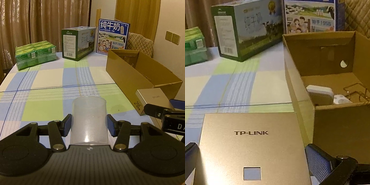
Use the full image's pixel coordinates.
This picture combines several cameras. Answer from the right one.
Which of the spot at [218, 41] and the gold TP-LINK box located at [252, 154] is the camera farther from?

the spot at [218, 41]

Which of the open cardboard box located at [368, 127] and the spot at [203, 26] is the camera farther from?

the spot at [203, 26]

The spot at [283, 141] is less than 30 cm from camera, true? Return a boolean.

true

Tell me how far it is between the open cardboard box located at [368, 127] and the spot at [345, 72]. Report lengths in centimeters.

35.3 cm

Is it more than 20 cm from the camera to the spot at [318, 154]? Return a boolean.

false

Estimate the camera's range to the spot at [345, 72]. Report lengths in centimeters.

58.0 cm

